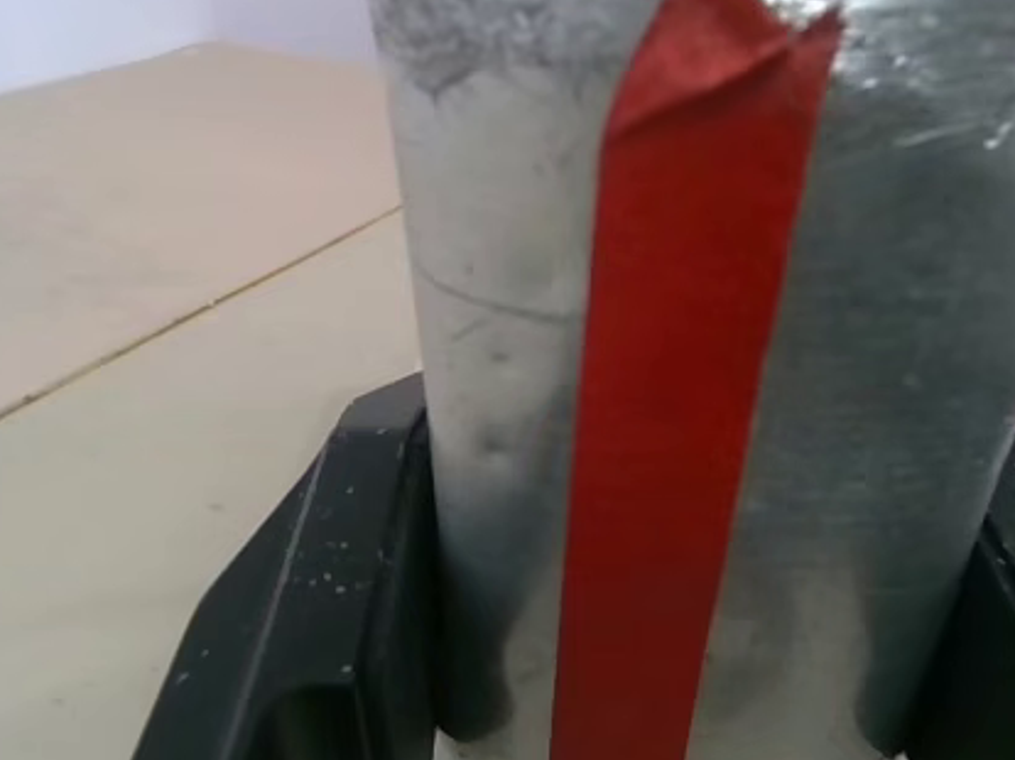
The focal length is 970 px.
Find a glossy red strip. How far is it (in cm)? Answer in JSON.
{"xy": [687, 469], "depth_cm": 5.8}
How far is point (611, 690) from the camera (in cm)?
6.6
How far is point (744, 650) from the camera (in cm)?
6.4
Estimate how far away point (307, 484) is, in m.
0.07
